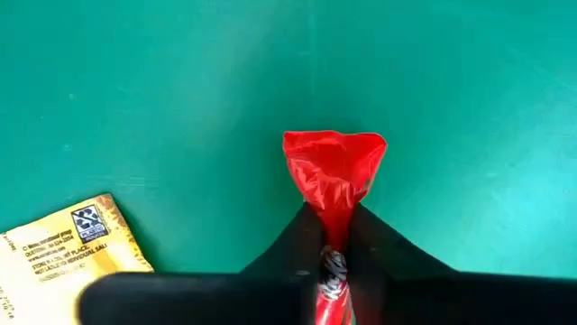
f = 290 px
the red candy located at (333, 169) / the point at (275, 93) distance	1.3 in.
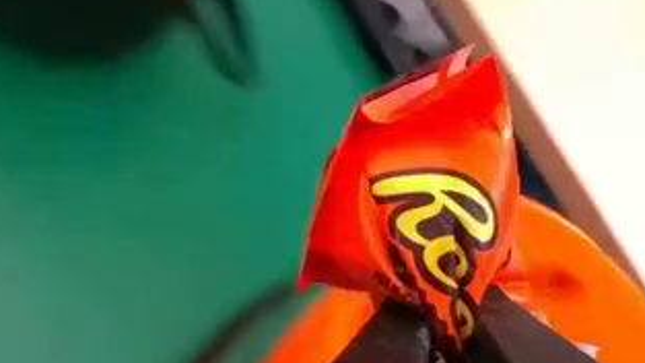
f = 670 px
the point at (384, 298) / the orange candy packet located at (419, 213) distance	0.5 in.
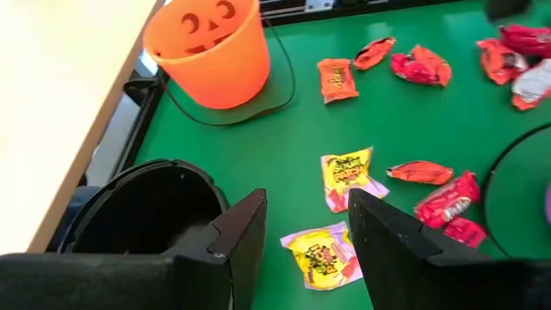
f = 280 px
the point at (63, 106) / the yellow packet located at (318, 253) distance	23.3 in.
